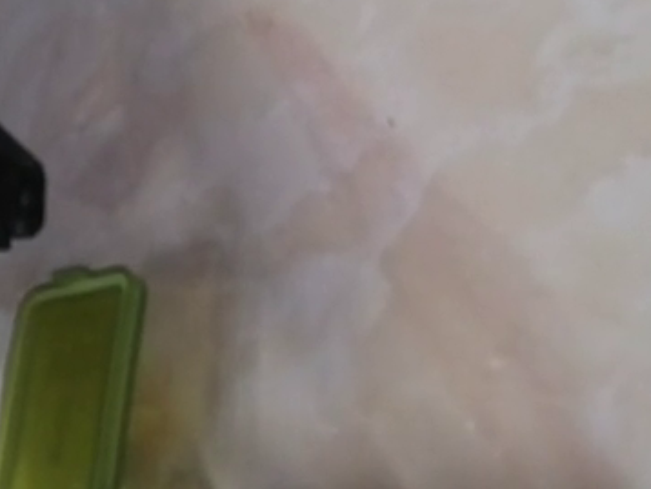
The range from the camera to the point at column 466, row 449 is 12.0cm.
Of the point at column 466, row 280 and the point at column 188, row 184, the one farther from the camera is the point at column 188, row 184.
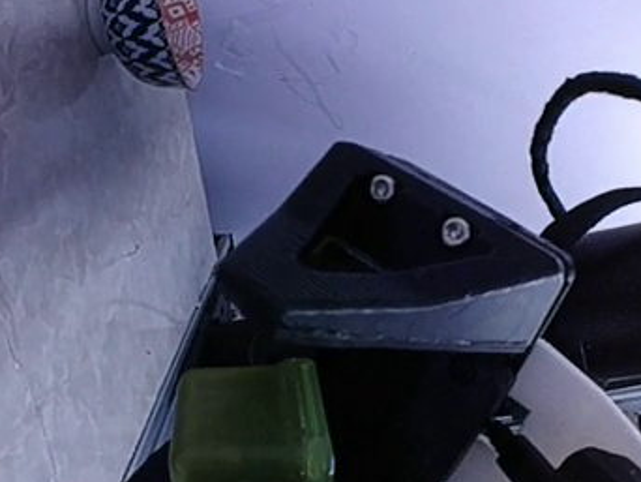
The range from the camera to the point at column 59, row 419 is 28.2cm.
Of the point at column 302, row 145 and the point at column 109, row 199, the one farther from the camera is the point at column 302, row 145.
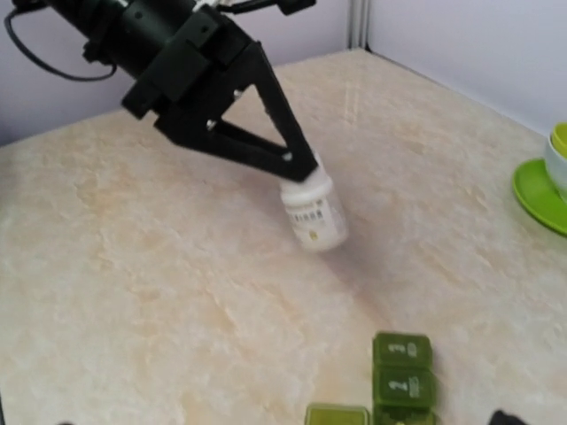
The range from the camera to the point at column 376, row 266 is 40.0cm.
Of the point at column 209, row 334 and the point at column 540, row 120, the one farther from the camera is the point at column 540, row 120.
